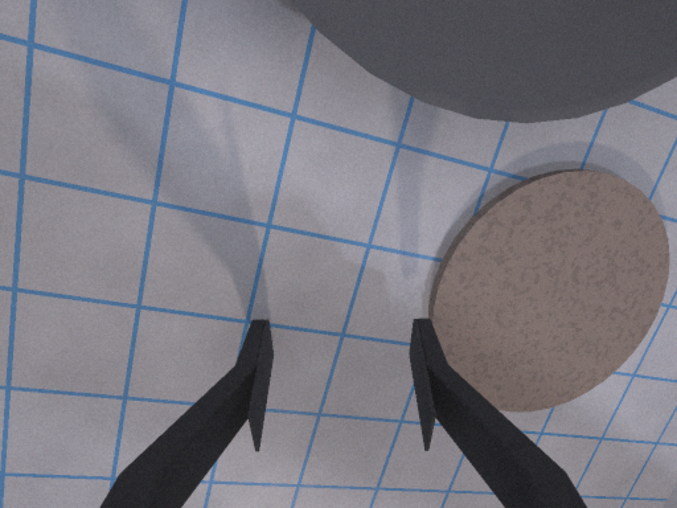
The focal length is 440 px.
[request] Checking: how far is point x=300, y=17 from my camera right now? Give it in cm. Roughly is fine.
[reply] 11
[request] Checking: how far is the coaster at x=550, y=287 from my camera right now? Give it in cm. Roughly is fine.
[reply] 15
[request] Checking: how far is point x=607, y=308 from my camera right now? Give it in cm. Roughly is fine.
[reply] 16
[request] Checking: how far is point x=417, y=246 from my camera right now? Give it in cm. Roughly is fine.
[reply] 14
